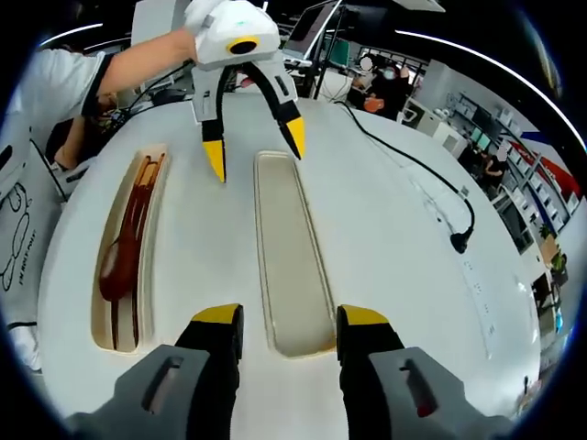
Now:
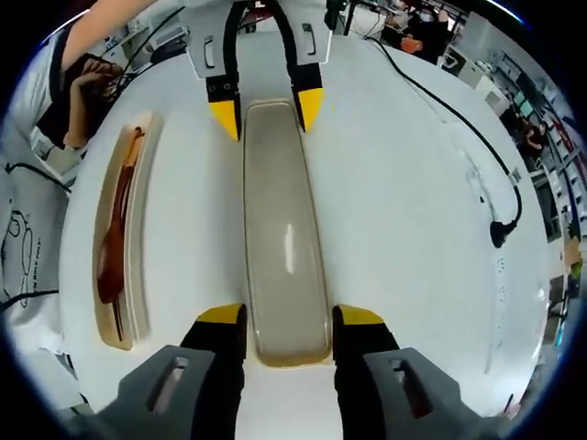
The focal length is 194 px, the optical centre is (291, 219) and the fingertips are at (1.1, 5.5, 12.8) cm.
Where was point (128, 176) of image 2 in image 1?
[142, 194]
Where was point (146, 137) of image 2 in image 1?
[162, 164]
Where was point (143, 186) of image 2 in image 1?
[157, 204]
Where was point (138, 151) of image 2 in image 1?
[155, 174]
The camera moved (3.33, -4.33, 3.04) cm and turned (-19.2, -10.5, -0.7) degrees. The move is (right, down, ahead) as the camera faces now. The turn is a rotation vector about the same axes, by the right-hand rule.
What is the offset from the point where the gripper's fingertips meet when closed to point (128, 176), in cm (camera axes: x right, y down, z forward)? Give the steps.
Same point in image 1: (142, 194)
Lens distortion: too large to triangulate
Depth ≈ 13.7 cm
Right of the camera ≈ -15.9 cm
Down from the camera ≈ -4.2 cm
From the fingertips = (right, down, depth) - fingertips = (-15.9, -4.2, 13.7) - (1.1, 5.5, 12.8) = (-17.0, -9.7, 0.9) cm
Would the fingertips close on that exact spot? no
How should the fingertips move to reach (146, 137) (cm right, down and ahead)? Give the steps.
Same point in image 1: (162, 164)
Lens distortion: too large to triangulate
Depth ≈ 14.4 cm
Right of the camera ≈ -14.8 cm
Down from the camera ≈ -8.4 cm
From the fingertips = (right, down, depth) - fingertips = (-14.8, -8.4, 14.4) - (1.1, 5.5, 12.8) = (-15.9, -13.9, 1.6) cm
Would the fingertips close on that exact spot? no
